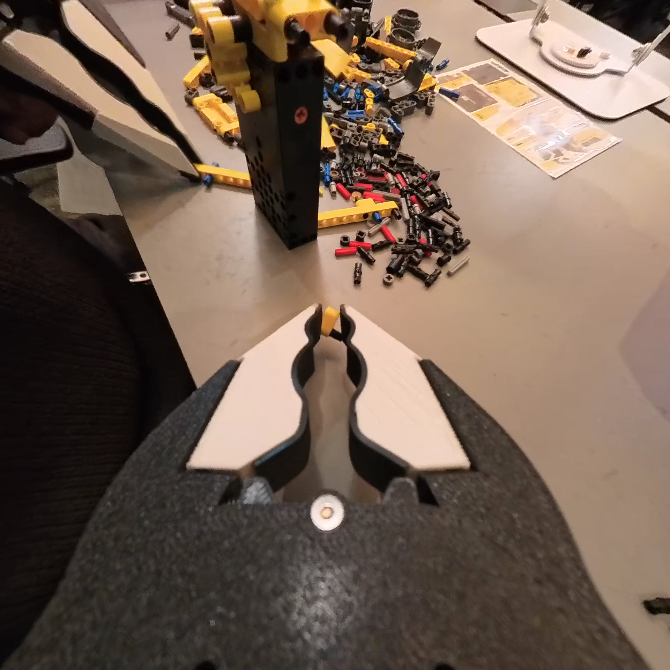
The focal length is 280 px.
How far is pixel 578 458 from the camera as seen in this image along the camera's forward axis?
6.28 inches

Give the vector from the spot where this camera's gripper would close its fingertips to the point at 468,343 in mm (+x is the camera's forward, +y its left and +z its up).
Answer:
(32, -88, -20)

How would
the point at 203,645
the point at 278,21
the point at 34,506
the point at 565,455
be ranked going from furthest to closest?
the point at 565,455, the point at 34,506, the point at 278,21, the point at 203,645

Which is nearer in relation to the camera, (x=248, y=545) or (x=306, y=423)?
(x=248, y=545)

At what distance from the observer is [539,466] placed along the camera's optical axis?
0.156 m

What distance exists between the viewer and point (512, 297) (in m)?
0.204

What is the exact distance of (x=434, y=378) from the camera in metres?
0.089

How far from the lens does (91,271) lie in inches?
8.07

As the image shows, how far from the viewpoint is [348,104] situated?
0.283 meters

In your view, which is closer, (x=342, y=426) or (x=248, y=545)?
(x=248, y=545)

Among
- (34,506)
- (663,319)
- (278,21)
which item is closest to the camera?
(278,21)

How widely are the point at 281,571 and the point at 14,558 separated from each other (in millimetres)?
172

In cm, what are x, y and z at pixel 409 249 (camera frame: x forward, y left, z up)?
(20.4, -5.4, 6.2)

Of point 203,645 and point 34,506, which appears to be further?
point 34,506

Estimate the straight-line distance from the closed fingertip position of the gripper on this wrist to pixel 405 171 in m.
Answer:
0.175

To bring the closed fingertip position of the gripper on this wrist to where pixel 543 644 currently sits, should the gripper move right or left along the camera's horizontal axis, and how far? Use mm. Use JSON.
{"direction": "right", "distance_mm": 28}

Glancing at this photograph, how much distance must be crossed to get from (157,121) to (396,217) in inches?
7.42

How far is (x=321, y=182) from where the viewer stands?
23.7 cm

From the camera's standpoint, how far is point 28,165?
0.332 m

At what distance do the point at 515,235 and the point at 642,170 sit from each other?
0.639ft

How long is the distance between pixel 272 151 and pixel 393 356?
126mm

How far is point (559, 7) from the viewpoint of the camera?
1.525 ft

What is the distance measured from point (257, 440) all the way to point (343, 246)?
0.170 m

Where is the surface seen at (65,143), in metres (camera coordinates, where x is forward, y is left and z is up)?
(0.341, 0.327, 0.232)

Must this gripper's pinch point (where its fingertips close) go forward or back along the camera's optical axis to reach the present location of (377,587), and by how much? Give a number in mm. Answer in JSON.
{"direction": "back", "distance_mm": 109}

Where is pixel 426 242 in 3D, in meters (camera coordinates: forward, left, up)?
(0.215, -0.070, 0.071)

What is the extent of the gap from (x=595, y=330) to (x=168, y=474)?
0.858ft
